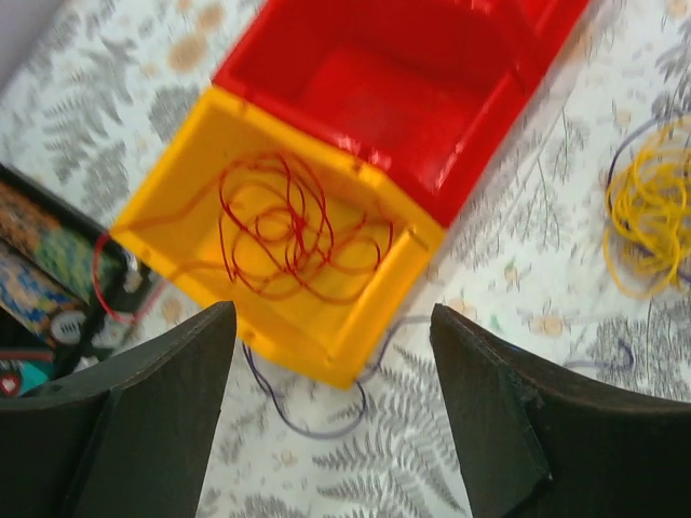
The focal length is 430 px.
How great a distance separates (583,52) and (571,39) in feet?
0.04

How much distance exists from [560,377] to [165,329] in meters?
0.31

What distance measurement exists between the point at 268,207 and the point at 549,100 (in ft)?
0.72

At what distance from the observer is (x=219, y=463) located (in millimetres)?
305

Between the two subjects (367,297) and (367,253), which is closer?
(367,297)

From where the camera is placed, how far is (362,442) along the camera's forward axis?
28.4 centimetres

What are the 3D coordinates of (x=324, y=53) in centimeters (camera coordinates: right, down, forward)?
(-1.0, -17.3, 34.7)

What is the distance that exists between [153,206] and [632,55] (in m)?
0.34

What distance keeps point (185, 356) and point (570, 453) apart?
0.08m

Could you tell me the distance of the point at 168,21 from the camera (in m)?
0.41

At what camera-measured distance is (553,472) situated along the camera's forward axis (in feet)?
0.22

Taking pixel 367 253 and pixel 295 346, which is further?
pixel 367 253

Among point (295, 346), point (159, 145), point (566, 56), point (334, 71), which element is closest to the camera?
point (295, 346)

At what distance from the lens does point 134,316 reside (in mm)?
337

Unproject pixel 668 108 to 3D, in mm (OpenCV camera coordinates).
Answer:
(222, -103, 280)

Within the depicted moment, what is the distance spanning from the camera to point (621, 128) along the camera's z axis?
284mm

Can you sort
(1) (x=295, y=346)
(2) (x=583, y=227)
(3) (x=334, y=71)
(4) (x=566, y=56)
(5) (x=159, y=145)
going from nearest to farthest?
(1) (x=295, y=346) → (2) (x=583, y=227) → (4) (x=566, y=56) → (3) (x=334, y=71) → (5) (x=159, y=145)

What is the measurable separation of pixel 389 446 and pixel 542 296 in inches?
5.55

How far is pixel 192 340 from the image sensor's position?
107 millimetres

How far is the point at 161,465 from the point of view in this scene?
8.9 cm

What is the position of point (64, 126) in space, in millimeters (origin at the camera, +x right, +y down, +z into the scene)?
(-268, -134, 411)

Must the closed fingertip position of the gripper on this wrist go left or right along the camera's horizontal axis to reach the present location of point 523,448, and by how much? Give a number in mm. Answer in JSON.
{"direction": "right", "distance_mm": 36}

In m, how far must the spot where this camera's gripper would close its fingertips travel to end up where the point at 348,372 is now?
0.12

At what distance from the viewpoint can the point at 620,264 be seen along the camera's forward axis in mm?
268

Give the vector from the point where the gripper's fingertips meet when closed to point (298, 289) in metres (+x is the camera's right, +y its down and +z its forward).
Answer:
(-0.027, 0.002, 0.164)

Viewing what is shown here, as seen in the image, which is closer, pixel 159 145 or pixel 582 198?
pixel 582 198

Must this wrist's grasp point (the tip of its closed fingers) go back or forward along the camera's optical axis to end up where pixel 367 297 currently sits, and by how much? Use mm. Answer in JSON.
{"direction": "forward", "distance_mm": 109}
